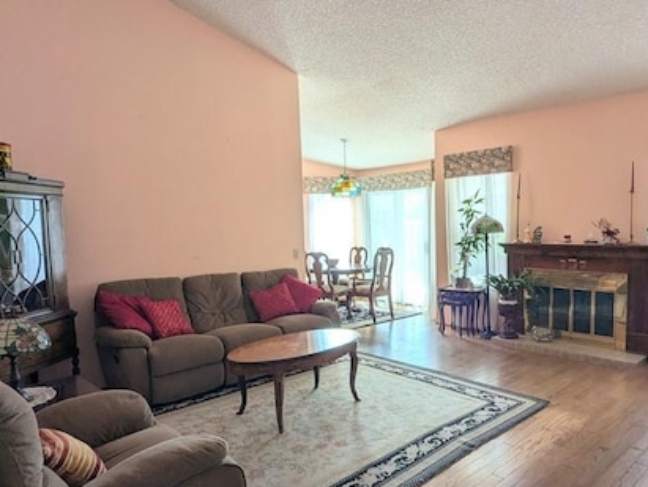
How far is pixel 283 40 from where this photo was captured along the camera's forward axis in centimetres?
450

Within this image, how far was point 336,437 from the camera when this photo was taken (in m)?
2.84

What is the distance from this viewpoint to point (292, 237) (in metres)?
5.30

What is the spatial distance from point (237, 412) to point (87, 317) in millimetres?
1498

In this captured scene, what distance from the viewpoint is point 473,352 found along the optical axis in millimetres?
4680

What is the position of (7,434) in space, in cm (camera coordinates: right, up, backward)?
(-87, -54, -136)

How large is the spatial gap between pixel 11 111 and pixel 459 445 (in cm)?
374

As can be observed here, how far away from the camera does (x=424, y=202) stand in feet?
25.6

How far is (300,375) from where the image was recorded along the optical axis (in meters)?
4.16

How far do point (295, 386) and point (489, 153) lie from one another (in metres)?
3.72

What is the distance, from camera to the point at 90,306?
390cm

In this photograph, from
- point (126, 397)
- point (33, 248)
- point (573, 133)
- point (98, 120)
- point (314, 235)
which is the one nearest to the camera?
point (126, 397)

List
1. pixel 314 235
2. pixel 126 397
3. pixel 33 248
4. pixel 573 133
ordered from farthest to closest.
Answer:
pixel 314 235 → pixel 573 133 → pixel 33 248 → pixel 126 397

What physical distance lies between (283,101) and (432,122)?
80.9 inches

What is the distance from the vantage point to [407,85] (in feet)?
16.2

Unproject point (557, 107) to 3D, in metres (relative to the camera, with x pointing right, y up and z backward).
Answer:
(2.66, 1.53, -4.94)

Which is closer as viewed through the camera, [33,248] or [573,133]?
[33,248]

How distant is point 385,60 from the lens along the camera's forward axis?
14.7 ft

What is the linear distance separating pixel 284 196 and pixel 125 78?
1.85 metres

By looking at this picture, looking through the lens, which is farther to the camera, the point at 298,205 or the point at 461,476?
the point at 298,205

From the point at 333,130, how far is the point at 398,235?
2.50 meters

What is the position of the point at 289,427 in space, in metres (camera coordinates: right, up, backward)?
(-0.22, -1.23, -3.01)
